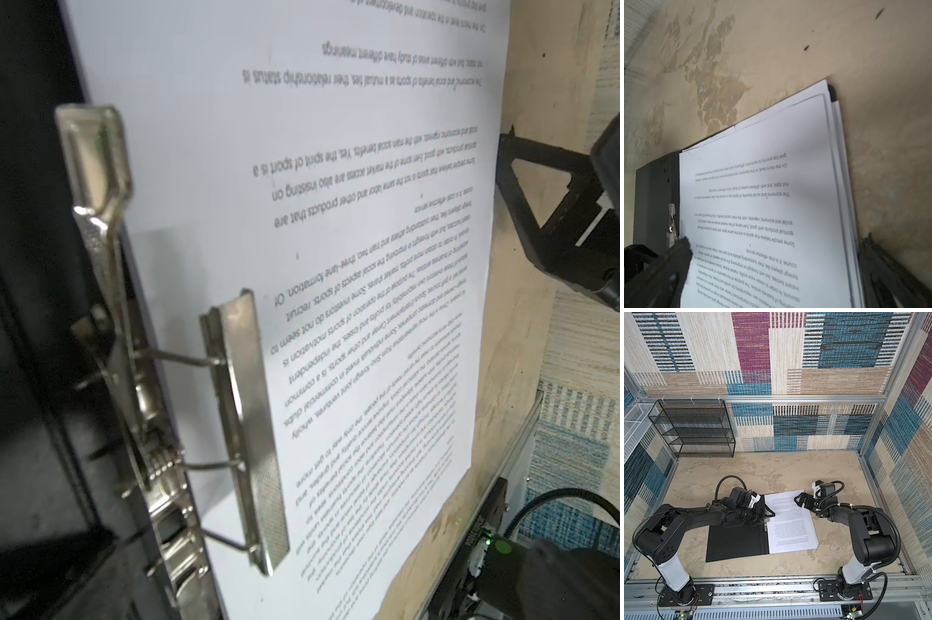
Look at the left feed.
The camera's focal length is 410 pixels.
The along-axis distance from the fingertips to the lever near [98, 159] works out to 16 millimetres.
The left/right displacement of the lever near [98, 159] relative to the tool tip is 40 millimetres to the left.
